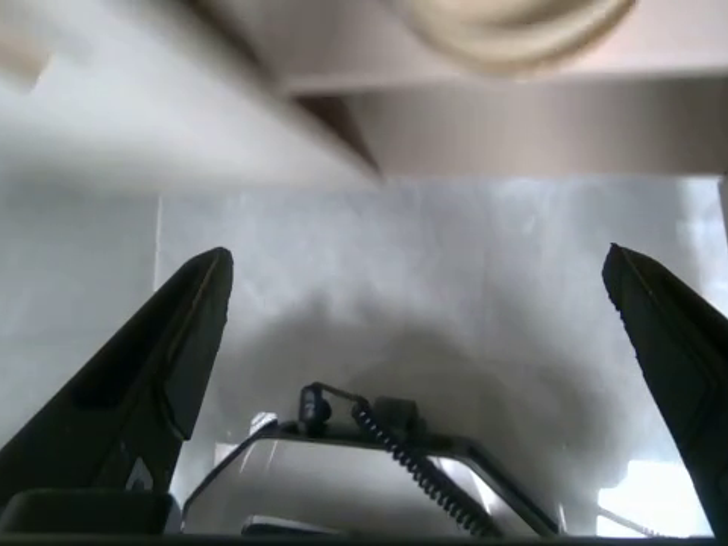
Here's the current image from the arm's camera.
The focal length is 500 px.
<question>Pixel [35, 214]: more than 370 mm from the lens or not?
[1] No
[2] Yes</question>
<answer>2</answer>
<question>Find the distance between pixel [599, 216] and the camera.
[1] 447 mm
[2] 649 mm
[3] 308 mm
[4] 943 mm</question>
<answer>2</answer>
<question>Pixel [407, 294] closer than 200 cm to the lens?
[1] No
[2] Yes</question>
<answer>2</answer>
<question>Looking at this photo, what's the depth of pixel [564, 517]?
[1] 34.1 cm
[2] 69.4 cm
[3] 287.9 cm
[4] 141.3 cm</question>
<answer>2</answer>
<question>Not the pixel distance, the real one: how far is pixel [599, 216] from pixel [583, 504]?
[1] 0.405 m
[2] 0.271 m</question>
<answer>1</answer>
